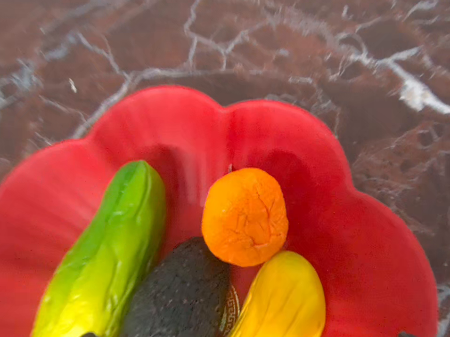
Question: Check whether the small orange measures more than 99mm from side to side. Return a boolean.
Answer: False

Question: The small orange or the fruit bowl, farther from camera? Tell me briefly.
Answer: The fruit bowl is the more distant one.

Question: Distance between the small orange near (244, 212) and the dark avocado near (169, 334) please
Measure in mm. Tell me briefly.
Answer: Just about 67mm.

